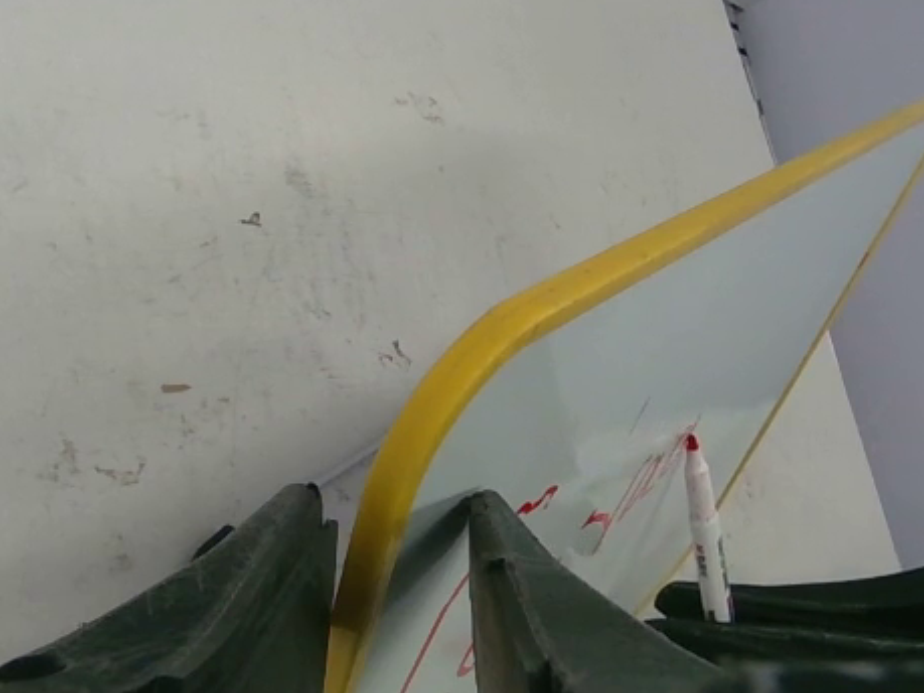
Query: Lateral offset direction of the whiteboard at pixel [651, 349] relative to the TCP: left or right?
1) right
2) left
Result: 1
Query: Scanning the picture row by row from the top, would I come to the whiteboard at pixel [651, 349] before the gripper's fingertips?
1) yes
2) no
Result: 1
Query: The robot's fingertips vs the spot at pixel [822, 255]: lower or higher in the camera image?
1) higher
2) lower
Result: 2
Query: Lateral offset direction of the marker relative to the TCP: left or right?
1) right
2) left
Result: 1
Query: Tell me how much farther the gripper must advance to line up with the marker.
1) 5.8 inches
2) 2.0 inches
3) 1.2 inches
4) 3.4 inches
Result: 4
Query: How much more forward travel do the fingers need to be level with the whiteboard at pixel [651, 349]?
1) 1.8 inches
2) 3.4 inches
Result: 1
